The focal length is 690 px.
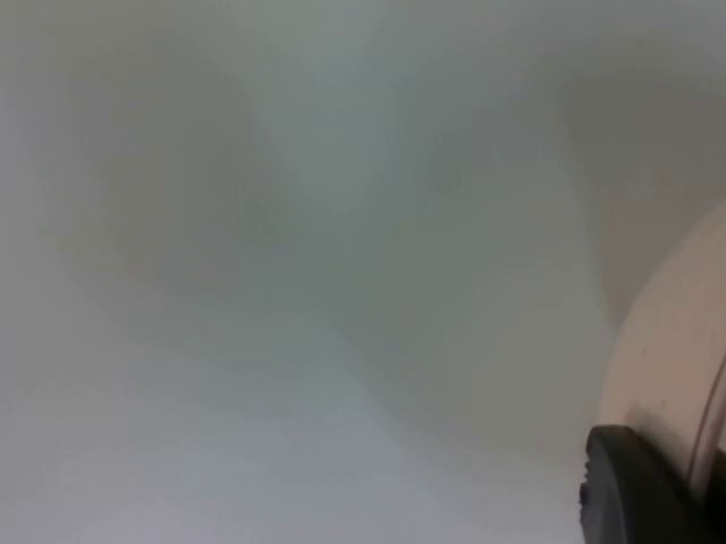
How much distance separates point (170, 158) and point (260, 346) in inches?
2.50

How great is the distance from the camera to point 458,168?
0.214 metres

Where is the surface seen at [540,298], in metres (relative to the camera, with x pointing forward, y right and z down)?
(0.217, 0.054, 0.004)

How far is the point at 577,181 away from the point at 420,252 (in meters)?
0.053

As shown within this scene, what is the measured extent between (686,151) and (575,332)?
6.5cm

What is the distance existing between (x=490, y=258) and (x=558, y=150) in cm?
3.9

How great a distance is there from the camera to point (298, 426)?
8.68 inches

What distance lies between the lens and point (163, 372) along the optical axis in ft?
0.714

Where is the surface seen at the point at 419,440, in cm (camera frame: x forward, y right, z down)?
(22.2, 1.6, 5.0)

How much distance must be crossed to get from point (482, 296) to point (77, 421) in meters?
0.132

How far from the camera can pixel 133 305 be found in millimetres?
215

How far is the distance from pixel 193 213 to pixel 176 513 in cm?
9.5

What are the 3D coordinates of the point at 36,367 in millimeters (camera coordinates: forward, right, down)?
(216, -102, 26)

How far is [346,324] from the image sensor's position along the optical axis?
0.713ft

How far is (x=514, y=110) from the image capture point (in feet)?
0.697

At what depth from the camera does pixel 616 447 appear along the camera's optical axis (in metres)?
0.107

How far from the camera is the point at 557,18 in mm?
210

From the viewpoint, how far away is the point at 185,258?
0.703 feet
